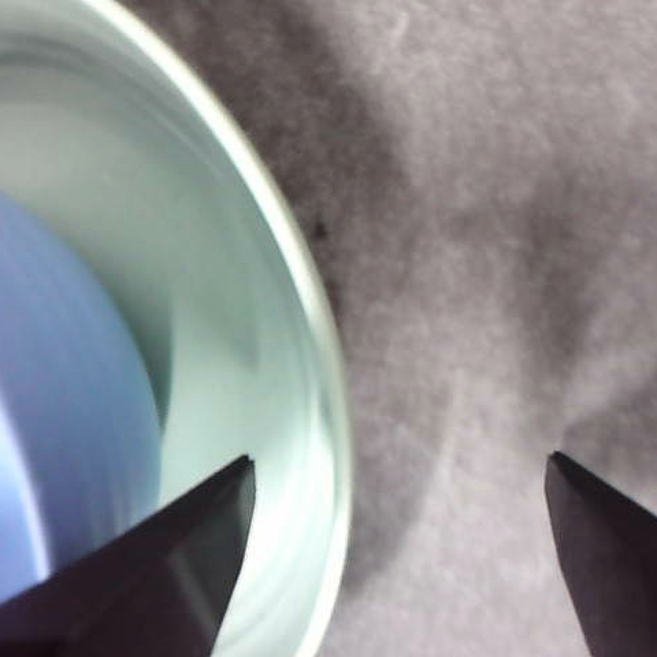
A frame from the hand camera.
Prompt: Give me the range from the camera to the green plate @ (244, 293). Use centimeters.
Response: 14 cm

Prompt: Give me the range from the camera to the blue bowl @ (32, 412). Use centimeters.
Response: 9 cm

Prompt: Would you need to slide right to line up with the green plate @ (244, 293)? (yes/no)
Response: no

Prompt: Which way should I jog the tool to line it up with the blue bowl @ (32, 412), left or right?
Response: left

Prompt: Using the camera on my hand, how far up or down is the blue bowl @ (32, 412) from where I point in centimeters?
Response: 3 cm up

